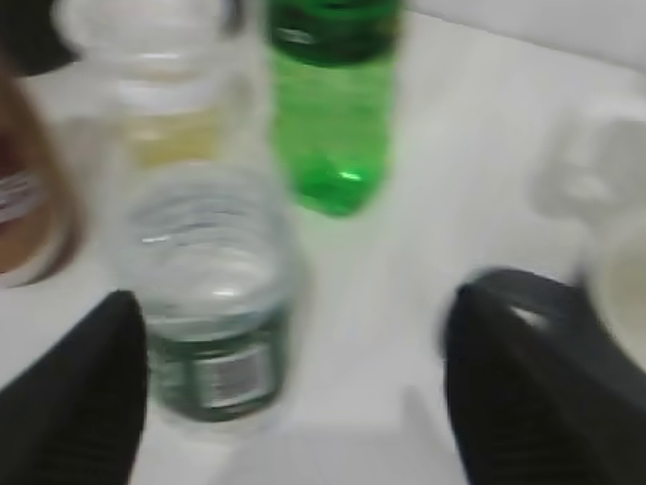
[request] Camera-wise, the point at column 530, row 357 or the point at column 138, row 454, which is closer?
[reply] Of the point at column 530, row 357 and the point at column 138, row 454, the shallower in depth is the point at column 530, row 357.
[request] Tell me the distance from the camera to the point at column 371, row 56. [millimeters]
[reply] Along the camera's viewing axis, the point at column 371, row 56 is 258 millimeters out.
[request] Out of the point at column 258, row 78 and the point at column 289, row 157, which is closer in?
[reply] When the point at column 258, row 78 and the point at column 289, row 157 are compared by distance to the camera, the closer is the point at column 289, row 157.
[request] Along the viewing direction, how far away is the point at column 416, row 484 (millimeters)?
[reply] From where the picture was taken, the point at column 416, row 484 is about 236 millimeters away.
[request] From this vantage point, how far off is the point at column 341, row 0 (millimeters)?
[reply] From the viewpoint of this photo, the point at column 341, row 0 is 237 millimeters away.
